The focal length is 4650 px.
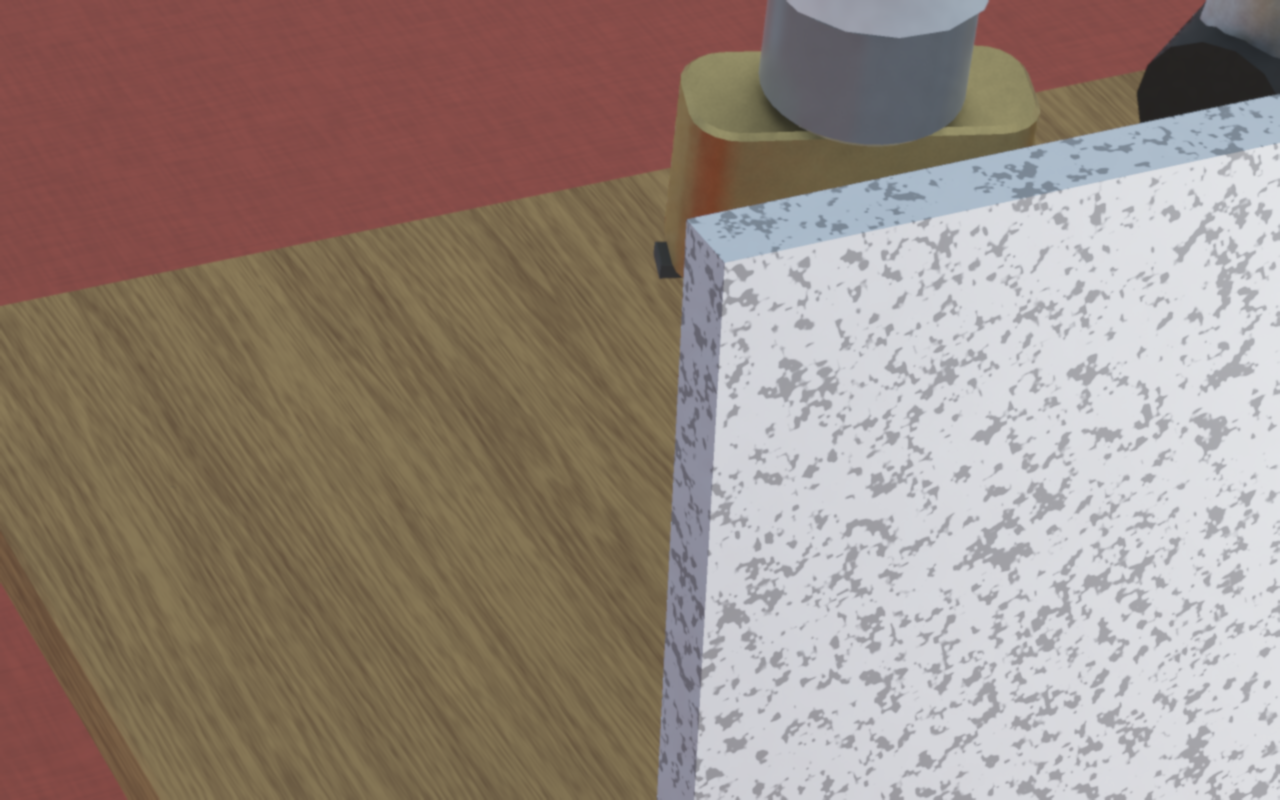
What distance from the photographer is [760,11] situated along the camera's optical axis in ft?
11.405

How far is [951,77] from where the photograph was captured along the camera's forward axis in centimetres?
139.0

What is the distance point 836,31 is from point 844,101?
0.025m

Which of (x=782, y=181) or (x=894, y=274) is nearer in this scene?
(x=894, y=274)

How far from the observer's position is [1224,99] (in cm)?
168.1

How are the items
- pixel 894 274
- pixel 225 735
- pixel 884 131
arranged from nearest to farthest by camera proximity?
pixel 894 274 < pixel 884 131 < pixel 225 735

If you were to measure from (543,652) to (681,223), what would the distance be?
0.308 metres

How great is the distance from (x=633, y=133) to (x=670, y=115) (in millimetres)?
38

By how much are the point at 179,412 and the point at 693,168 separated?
0.456 m

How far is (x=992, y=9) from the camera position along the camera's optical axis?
349.3 cm

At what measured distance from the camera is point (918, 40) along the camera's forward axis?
4.497 feet

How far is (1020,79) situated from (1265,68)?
0.264 metres

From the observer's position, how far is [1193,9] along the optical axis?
3.505m

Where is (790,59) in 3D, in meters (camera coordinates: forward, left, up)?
(1.387, -0.045, 0.101)

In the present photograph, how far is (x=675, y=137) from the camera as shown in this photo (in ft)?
4.689

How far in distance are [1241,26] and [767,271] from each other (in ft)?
2.165

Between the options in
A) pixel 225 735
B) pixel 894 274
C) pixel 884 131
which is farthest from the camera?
pixel 225 735

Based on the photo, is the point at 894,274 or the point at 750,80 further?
the point at 750,80

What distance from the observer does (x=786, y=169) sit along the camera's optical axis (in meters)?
1.407

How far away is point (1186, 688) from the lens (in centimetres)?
118.3

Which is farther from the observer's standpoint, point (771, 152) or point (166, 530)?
point (166, 530)

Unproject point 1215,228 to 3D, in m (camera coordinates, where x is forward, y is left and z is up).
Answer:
(1.103, -0.136, 0.041)

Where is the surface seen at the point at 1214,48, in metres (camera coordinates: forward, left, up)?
(1.673, -0.206, 0.126)
